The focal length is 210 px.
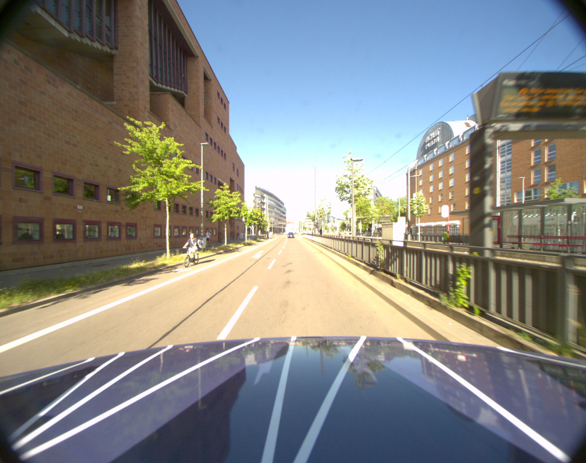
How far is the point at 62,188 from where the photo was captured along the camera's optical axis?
36.3ft

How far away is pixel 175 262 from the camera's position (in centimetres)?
1067

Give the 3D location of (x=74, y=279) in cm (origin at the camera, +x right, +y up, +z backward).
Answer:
(-754, -156, -706)

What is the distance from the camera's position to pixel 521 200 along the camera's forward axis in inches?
1249

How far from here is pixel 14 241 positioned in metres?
7.43

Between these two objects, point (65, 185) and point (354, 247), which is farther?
point (65, 185)

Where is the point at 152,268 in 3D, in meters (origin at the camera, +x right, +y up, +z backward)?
(-6.74, -1.64, -9.80)

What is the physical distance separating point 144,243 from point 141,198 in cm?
396

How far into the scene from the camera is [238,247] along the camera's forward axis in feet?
75.6

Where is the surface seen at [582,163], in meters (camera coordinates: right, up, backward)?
(34.48, 8.35, -24.59)

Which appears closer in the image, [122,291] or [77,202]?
[122,291]

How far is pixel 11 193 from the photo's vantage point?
7.36m

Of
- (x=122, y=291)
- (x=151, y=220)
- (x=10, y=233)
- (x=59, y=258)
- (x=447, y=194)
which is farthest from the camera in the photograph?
(x=447, y=194)

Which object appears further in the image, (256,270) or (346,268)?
(256,270)

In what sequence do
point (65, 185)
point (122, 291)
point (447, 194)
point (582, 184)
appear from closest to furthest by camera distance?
point (122, 291), point (65, 185), point (582, 184), point (447, 194)

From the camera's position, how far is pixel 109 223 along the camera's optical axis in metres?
11.2

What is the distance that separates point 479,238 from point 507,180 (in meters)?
45.4

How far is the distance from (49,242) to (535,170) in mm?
51934

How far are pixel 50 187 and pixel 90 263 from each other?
375cm

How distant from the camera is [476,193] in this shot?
3.01 metres

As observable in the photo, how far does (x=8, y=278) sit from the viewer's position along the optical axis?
7267 mm

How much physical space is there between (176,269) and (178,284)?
3843 millimetres

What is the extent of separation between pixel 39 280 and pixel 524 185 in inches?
1982
